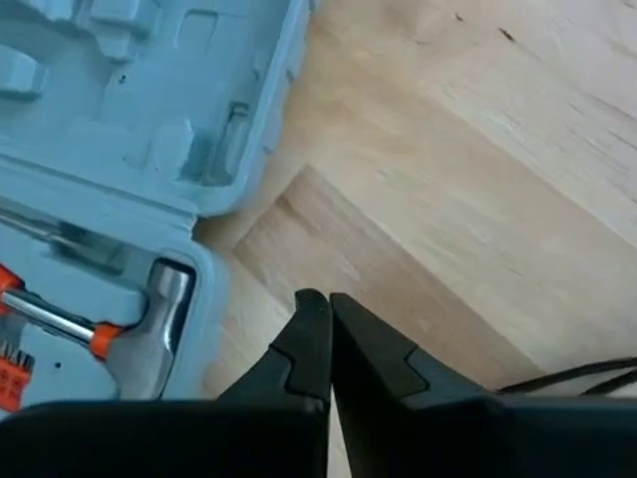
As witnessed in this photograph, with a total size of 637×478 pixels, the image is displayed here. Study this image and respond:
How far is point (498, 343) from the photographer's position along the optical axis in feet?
0.449

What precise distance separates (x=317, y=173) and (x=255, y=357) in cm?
7.1

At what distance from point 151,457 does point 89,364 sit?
4.90 inches

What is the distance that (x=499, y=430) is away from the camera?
0.037 metres

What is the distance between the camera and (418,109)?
0.488 feet

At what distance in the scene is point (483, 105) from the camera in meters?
0.143

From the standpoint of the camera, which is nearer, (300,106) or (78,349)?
(78,349)

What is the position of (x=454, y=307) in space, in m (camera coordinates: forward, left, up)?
(0.141, -0.043, -0.022)

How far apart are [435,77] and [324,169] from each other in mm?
48

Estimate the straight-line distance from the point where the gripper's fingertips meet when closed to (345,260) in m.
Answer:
0.043

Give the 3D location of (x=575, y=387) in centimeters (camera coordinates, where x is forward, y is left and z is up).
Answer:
(13.1, -7.5, -4.4)

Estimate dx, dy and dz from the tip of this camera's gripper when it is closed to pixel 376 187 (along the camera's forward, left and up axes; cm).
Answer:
(4.1, -1.6, 3.6)

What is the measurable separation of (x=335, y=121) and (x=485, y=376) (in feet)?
0.323

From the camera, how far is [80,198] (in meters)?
0.143

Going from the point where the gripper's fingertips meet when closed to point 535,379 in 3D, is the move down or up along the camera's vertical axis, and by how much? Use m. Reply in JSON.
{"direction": "down", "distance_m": 0.023}

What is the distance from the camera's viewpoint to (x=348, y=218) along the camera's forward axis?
0.499 feet

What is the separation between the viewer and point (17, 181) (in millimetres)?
150

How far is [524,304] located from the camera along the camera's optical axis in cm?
13.6

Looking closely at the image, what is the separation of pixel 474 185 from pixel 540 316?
0.045 m

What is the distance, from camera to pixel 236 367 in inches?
6.23

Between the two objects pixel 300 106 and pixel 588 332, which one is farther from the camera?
pixel 300 106

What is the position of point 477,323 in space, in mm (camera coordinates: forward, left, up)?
(139, -50, -27)

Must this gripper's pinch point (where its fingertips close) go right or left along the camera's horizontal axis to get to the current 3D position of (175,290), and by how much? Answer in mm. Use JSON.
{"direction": "left", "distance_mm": 49}
